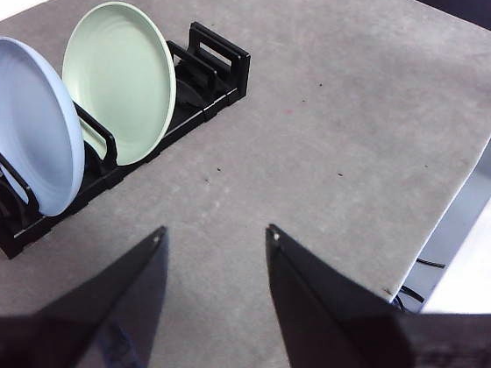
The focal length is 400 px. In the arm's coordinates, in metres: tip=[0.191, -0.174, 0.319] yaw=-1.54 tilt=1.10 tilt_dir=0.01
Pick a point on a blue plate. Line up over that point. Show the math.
Blue plate: at (24, 123)
Where the gripper would land: below the image
Error right in the image ≈ -0.224 m
Error up in the image ≈ 0.288 m
Image right, in the arm's axes = (cos(yaw), sin(yaw)) = (cos(-1.54), sin(-1.54)) = (0.031, -1.000)
Image up, in the arm's axes = (-sin(yaw), cos(yaw)) = (1.000, 0.031)
Move = error right · image right + error up · image up = -0.224 · (0.031, -1.000) + 0.288 · (1.000, 0.031) = (0.281, 0.233) m
New position = tip + move = (0.191, -0.174) + (0.281, 0.233) = (0.472, 0.059) m
Distance to move = √(0.281² + 0.233²) = 0.365 m
Lined up to begin with (within 0.02 m)? 0.365 ≥ 0.02, so no
